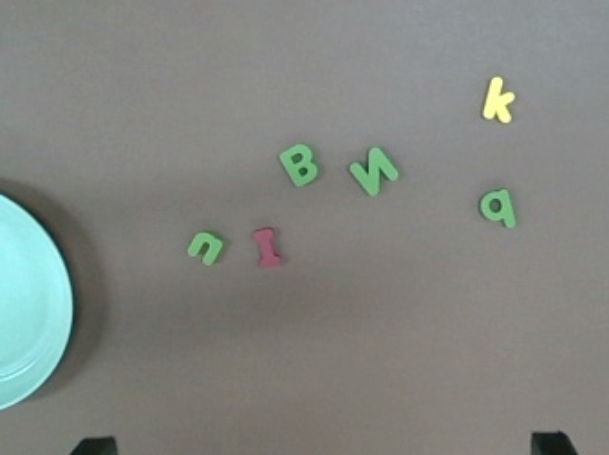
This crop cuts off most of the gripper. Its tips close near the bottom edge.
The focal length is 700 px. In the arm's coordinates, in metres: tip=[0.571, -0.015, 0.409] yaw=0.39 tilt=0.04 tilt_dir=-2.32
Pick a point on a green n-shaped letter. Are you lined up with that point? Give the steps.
Green n-shaped letter: pixel (365, 174)
Going straight down, the gripper lands at: (371, 197)
Error right in the image ≈ -0.004 m
Error up in the image ≈ 0.020 m
Image right, in the arm's axes = (cos(yaw), sin(yaw)) = (cos(0.39), sin(0.39)) = (0.925, 0.380)
Image up, in the arm's axes = (-sin(yaw), cos(yaw)) = (-0.380, 0.925)
Move = error right × image right + error up × image up = -0.004 × (0.925, 0.380) + 0.020 × (-0.380, 0.925) = (-0.011, 0.017) m
New position = tip + move = (0.571, -0.015) + (-0.011, 0.017) = (0.560, 0.002) m
Length of the move = √((-0.011)² + 0.017²) = 0.02025 m
Lined up (within 0.02 m)? 0.02025 ≥ 0.02, so no
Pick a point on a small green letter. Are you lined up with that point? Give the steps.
Small green letter: pixel (496, 204)
Going straight down, the gripper lands at: (371, 197)
Error right in the image ≈ 0.102 m
Error up in the image ≈ -0.007 m
Image right, in the arm's axes = (cos(yaw), sin(yaw)) = (cos(0.39), sin(0.39)) = (0.925, 0.380)
Image up, in the arm's axes = (-sin(yaw), cos(yaw)) = (-0.380, 0.925)
Move = error right × image right + error up × image up = 0.102 × (0.925, 0.380) + (-0.007) × (-0.380, 0.925) = (0.097, 0.032) m
New position = tip + move = (0.571, -0.015) + (0.097, 0.032) = (0.668, 0.017) m
Length of the move = √(0.097² + 0.032²) = 0.102 m
Lined up (within 0.02 m)? 0.102 ≥ 0.02, so no
